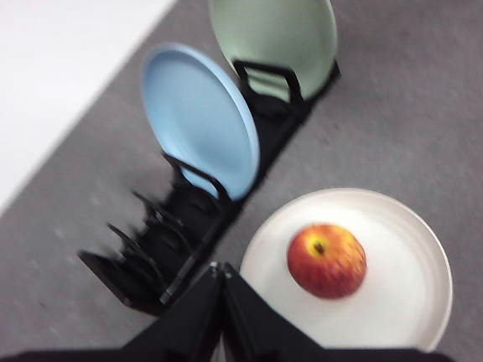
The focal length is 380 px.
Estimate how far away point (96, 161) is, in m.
0.70
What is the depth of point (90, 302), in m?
0.55
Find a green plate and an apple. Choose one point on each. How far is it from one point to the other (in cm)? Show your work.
Green plate: at (283, 31), depth: about 48.9 cm
Apple: at (327, 266), depth: about 34.5 cm
Gap in the image plane: about 27.6 cm
Depth gap = 48.9 - 34.5 = 14.4 cm
Distance = sqrt(gap in the image plane^2 + depth gap^2) = sqrt(27.6^2 + 14.4^2) = 31.1 cm
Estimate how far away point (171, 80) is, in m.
0.48
